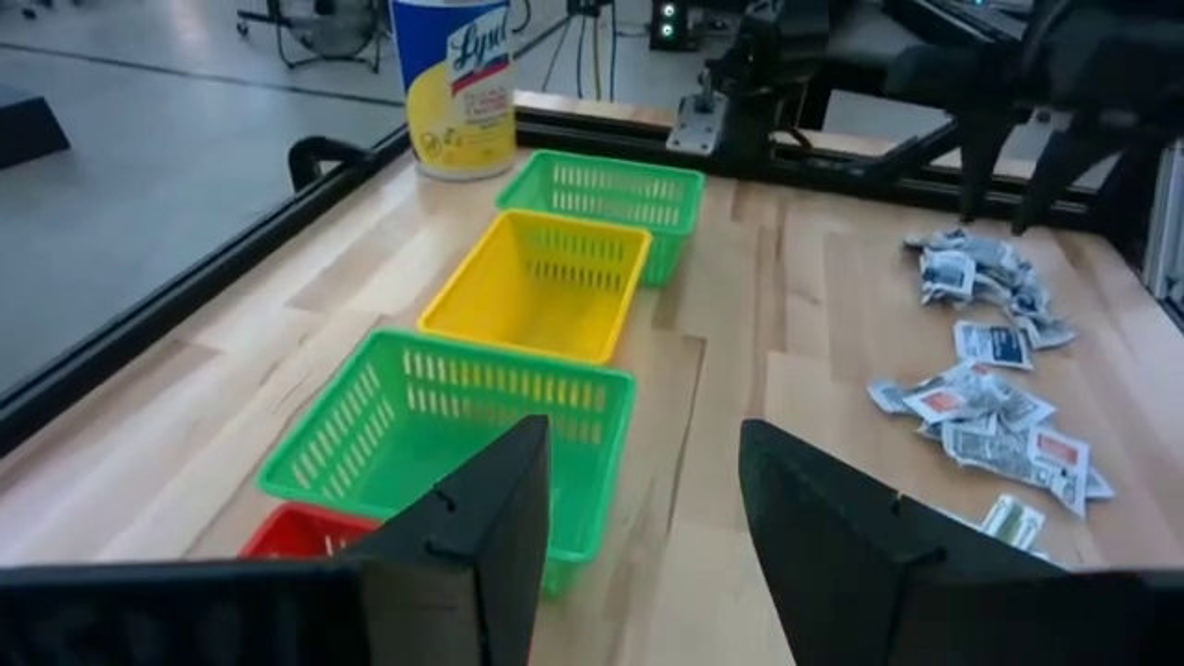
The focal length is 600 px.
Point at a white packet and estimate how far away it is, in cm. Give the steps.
Position in the image: (992, 345)
Edges: (955, 340), (1027, 349)
Size in pixels = √((1027 - 955)² + (349 - 340)²) = 73 px
True size ≈ 5.1 cm
Depth = focal length · true size / size in pixels = 600 · 5.1 / 73 = 41.9 cm
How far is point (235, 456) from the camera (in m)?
0.334
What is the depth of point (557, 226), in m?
0.445
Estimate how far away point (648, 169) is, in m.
0.528
